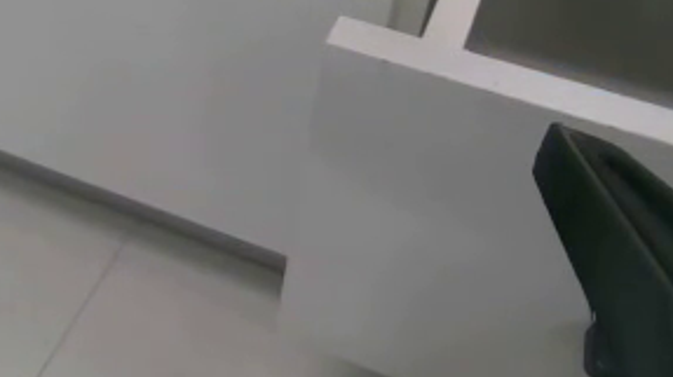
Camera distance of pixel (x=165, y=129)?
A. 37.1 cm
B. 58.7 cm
B
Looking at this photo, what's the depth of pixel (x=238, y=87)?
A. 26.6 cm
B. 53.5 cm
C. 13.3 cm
B
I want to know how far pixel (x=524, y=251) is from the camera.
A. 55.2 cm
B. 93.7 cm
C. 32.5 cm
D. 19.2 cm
C
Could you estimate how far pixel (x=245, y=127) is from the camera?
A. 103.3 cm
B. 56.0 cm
B
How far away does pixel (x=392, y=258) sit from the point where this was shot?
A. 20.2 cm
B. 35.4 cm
B
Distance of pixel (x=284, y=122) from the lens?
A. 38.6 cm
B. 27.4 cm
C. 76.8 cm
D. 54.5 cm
D
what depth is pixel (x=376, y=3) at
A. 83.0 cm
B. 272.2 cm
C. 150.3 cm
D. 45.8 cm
D
